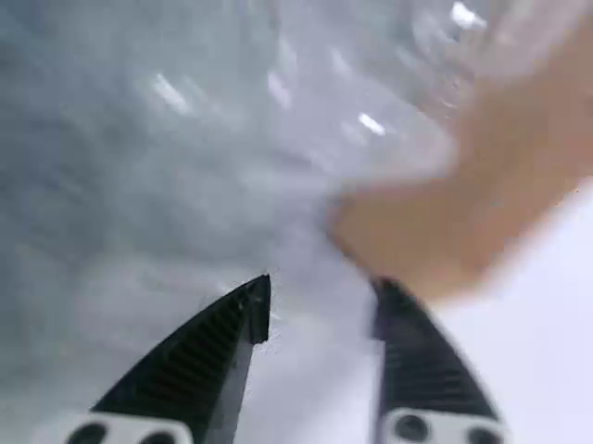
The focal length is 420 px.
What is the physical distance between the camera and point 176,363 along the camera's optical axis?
0.094m

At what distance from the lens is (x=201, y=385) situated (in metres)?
0.089

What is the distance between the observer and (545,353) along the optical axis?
0.893ft

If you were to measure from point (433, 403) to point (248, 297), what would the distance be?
5.7cm

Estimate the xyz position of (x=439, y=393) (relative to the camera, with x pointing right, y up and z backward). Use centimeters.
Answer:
(2.7, -3.5, -8.5)

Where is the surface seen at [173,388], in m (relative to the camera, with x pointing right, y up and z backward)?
(-0.027, -0.034, -0.087)

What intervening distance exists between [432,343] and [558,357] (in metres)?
0.241

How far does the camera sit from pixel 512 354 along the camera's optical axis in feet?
0.812

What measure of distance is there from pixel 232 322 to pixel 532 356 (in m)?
0.230

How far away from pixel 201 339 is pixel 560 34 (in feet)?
0.765

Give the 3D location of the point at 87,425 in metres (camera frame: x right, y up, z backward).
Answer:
(-0.038, -0.036, -0.073)

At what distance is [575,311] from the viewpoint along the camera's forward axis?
0.288 meters

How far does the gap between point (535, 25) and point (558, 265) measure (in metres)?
0.141

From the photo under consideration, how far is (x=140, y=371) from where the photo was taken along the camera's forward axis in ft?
0.295

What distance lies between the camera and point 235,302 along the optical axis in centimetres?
11.6

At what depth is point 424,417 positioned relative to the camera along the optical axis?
7.7 cm

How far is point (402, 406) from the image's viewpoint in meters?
0.082
